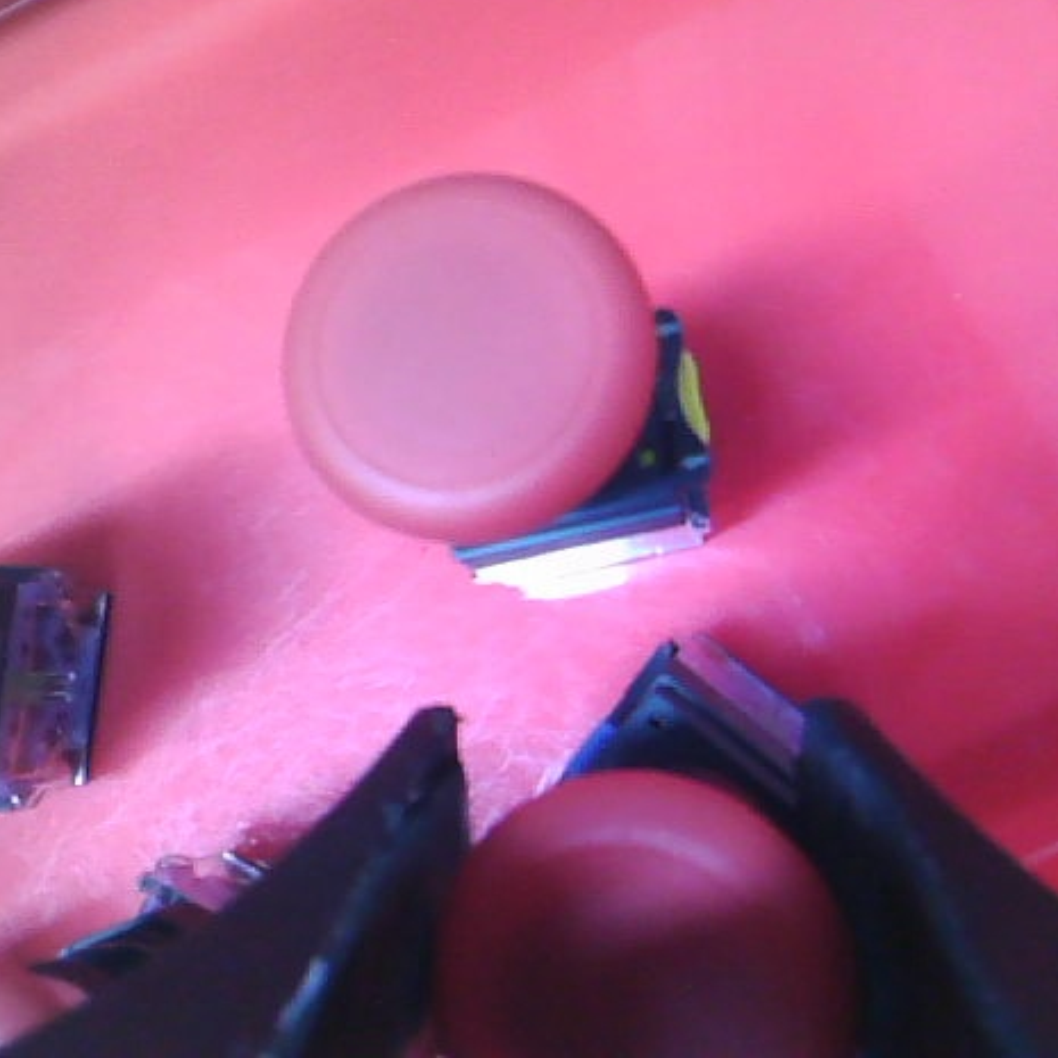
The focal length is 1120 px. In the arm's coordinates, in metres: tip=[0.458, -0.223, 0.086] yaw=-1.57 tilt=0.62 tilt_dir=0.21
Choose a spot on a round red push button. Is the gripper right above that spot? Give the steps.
Round red push button: at (649, 924)
Spot straight below the gripper: (658, 793)
Error right in the image ≈ 0.003 m
Error up in the image ≈ -0.009 m
Image right, in the arm's axes = (cos(yaw), sin(yaw)) = (cos(-1.57), sin(-1.57)) = (0.001, -1.000)
Image up, in the arm's axes = (-sin(yaw), cos(yaw)) = (1.000, 0.001)
Move = error right × image right + error up × image up = 0.003 × (0.001, -1.000) + (-0.009) × (1.000, 0.001) = (-0.009, -0.003) m
Target = tip + move = (0.458, -0.223) + (-0.009, -0.003) = (0.449, -0.226) m
Length of the move = √((-0.009)² + (-0.003)²) = 0.009 m
Lined up (within 0.02 m)? 0.009 < 0.02, so yes
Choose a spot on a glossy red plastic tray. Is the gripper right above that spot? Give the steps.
Glossy red plastic tray: at (1002, 265)
Spot straight below the gripper: (658, 793)
Error right in the image ≈ 0.051 m
Error up in the image ≈ 0.083 m
Image right, in the arm's axes = (cos(yaw), sin(yaw)) = (cos(-1.57), sin(-1.57)) = (0.001, -1.000)
Image up, in the arm's axes = (-sin(yaw), cos(yaw)) = (1.000, 0.001)
Move = error right × image right + error up × image up = 0.051 × (0.001, -1.000) + 0.083 × (1.000, 0.001) = (0.083, -0.051) m
Target = tip + move = (0.458, -0.223) + (0.083, -0.051) = (0.541, -0.274) m
Length of the move = √(0.083² + (-0.051)²) = 0.097 m
Lined up (within 0.02 m)? 0.097 ≥ 0.02, so no
